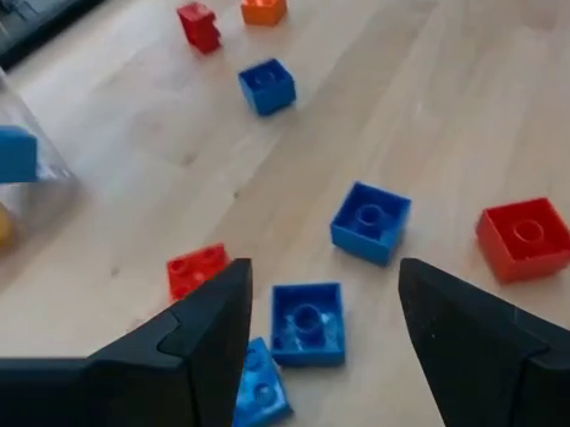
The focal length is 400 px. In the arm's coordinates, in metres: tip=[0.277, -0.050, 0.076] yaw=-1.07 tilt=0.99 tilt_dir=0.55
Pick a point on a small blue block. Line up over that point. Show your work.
Small blue block: pixel (307, 322)
Going straight down, the gripper lands at: (324, 357)
Offset right in the image ≈ -0.007 m
Offset up in the image ≈ 0.016 m
Image right, in the arm's axes = (cos(yaw), sin(yaw)) = (cos(-1.07), sin(-1.07)) = (0.480, -0.877)
Image up, in the arm's axes = (-sin(yaw), cos(yaw)) = (0.877, 0.480)
Move = offset right × image right + offset up × image up = -0.007 × (0.480, -0.877) + 0.016 × (0.877, 0.480) = (0.011, 0.014) m
Goal = tip + move = (0.277, -0.050) + (0.011, 0.014) = (0.288, -0.036) m
Distance to move = √(0.011² + 0.014²) = 0.018 m
Lined up before moving (within 0.02 m)? 0.018 < 0.02, so yes
